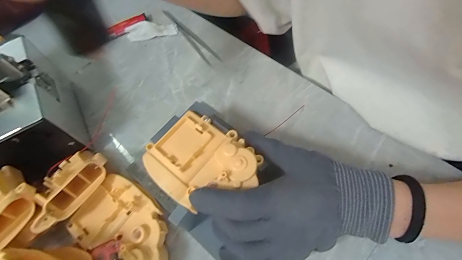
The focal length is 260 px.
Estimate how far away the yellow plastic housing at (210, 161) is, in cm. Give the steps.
Opposite edges: (185, 113), (258, 186)
Physical size across the view ~ 8.6 cm
Size in the image = sqrt((258 - 185)**2 + (186 - 113)**2) = 103 px
Depth = focal length * physical size / size in the image = 260 * 8.6 / 103 = 21.7 cm
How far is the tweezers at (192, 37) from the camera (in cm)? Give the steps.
Opposite edges: (162, 10), (221, 61)
Physical size across the view ~ 10.6 cm
Size in the image = sqrt((221 - 162)**2 + (61 - 10)**2) = 78 px
Depth = focal length * physical size / size in the image = 260 * 10.6 / 78 = 35.3 cm
